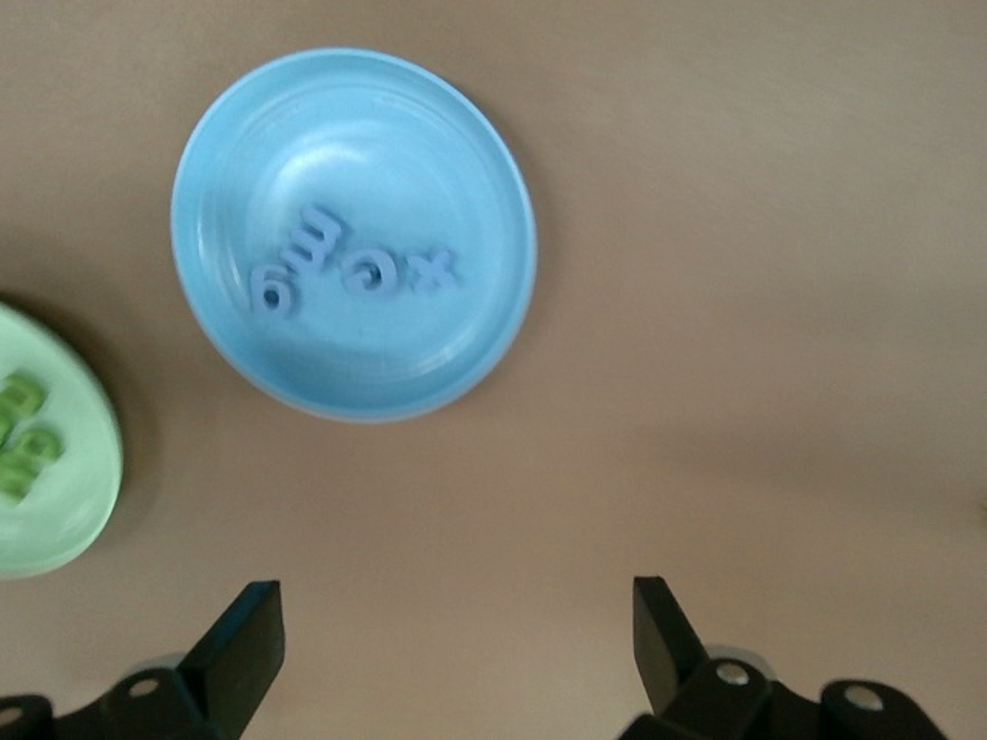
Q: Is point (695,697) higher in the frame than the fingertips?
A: No.
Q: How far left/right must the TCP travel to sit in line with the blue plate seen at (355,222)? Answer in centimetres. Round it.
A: 7 cm to the left.
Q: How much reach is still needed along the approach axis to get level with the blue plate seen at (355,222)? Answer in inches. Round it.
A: Roughly 7 in.
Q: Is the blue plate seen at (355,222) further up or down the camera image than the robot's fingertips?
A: Up.
